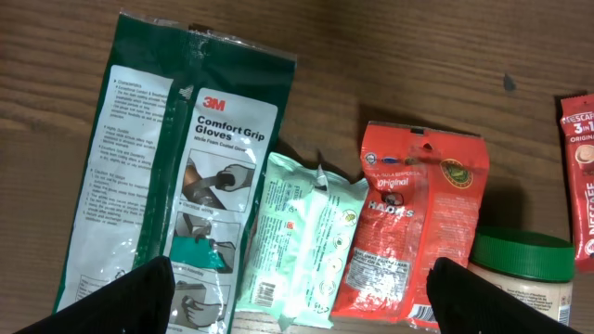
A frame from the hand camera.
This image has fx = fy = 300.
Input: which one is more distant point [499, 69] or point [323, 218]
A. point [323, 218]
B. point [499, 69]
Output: B. point [499, 69]
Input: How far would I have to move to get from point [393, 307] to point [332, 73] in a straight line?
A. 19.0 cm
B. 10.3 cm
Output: A. 19.0 cm
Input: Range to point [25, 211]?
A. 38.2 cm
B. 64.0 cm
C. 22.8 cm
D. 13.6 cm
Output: C. 22.8 cm
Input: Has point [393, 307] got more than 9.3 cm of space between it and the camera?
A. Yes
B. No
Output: A. Yes
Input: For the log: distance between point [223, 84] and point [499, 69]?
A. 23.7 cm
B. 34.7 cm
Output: A. 23.7 cm
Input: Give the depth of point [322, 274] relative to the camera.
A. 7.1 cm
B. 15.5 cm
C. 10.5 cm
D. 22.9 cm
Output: D. 22.9 cm
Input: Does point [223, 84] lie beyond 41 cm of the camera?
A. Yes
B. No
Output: B. No
